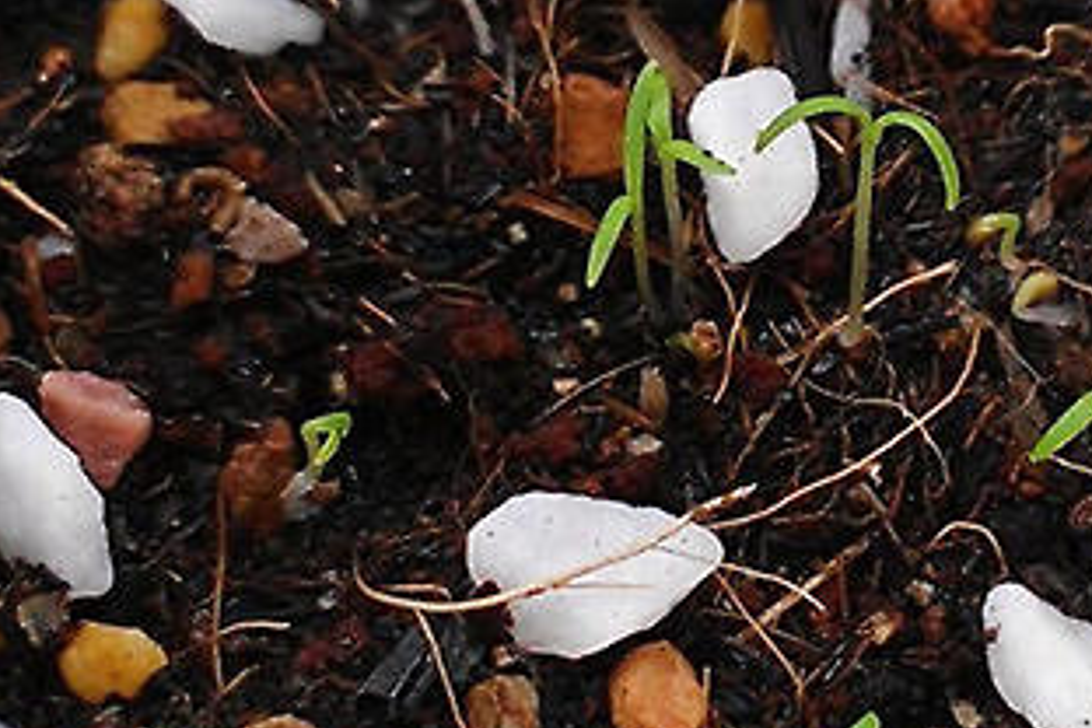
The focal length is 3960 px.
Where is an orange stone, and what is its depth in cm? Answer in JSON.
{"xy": [656, 701], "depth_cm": 19.2}
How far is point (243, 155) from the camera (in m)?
0.20
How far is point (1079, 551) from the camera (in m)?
0.20
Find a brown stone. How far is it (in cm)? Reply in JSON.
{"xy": [260, 477], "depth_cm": 19.6}
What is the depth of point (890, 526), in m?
0.20
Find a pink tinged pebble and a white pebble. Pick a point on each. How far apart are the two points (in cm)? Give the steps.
Pink tinged pebble: pixel (96, 421), depth ~ 19.6 cm
White pebble: pixel (575, 547), depth ~ 19.3 cm
Gap in the image plane ~ 2.5 cm
Depth gap = 19.6 - 19.3 = 0.3 cm
Distance = sqrt(gap in the image plane**2 + depth gap**2) = sqrt(2.5**2 + 0.3**2) = 2.5 cm
